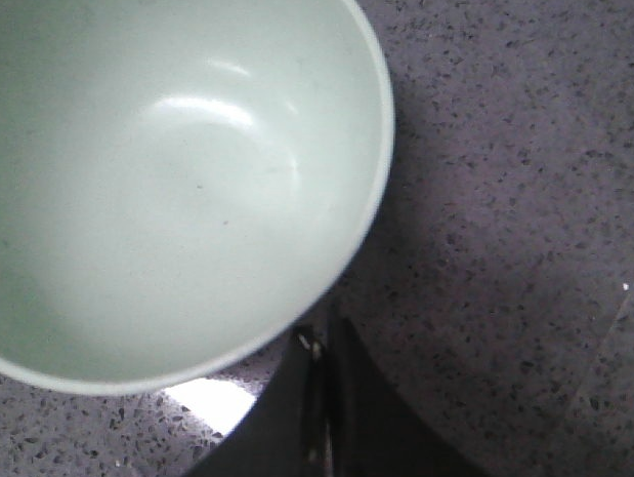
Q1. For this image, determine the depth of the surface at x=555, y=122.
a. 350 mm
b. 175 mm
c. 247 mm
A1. b.

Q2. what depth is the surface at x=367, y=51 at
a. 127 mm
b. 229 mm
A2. a.

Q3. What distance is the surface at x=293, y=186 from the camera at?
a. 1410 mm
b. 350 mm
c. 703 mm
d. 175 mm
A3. d.

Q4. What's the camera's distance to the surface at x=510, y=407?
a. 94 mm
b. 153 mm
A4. b.

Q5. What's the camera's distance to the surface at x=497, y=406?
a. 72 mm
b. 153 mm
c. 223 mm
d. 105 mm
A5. b.

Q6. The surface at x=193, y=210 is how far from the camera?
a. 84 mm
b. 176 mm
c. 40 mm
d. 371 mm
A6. b.

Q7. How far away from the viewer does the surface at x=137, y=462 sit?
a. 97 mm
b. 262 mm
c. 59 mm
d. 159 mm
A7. d.

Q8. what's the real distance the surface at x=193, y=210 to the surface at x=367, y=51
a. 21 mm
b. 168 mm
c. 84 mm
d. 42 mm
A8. c.

